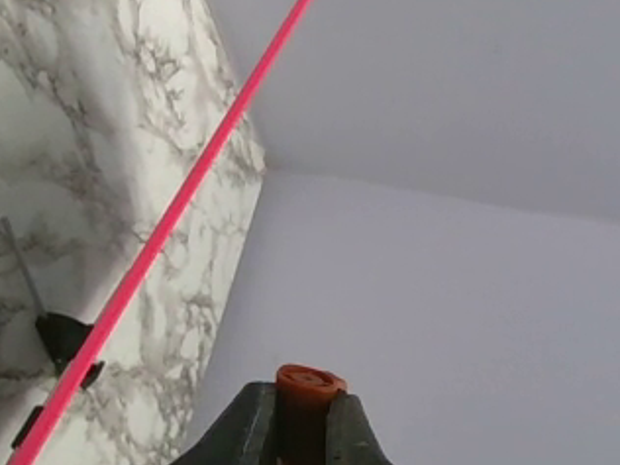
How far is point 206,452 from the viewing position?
0.343ft

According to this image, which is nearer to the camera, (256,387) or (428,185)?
(256,387)

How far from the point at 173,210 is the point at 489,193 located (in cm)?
71.5

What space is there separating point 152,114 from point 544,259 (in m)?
0.523

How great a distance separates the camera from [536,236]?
0.972 meters

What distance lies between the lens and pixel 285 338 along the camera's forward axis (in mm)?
964

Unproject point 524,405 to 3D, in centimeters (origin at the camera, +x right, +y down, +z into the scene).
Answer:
(25.2, 20.2, 88.1)

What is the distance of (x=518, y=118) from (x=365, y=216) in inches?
10.57

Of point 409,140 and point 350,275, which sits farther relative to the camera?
point 350,275

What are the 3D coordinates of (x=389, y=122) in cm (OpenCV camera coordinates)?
(9.1, -12.4, 89.7)

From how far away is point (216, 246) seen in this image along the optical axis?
35.48 inches

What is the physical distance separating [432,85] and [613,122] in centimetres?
18.6

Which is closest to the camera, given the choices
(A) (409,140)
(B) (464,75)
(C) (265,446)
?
(C) (265,446)

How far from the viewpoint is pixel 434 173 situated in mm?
972

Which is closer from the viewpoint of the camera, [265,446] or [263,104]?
[265,446]

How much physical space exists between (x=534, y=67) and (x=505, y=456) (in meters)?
0.428

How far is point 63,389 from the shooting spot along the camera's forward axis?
0.259 metres

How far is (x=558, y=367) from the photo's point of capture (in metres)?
0.893

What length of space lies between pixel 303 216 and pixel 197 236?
0.742 feet

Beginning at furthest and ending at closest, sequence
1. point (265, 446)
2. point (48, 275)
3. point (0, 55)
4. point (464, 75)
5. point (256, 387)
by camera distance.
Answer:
point (464, 75)
point (48, 275)
point (0, 55)
point (256, 387)
point (265, 446)

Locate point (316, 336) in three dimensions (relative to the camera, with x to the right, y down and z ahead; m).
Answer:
(0.009, 0.131, 0.960)

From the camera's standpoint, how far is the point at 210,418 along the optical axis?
3.045 feet

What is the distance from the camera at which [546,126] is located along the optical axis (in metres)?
0.819
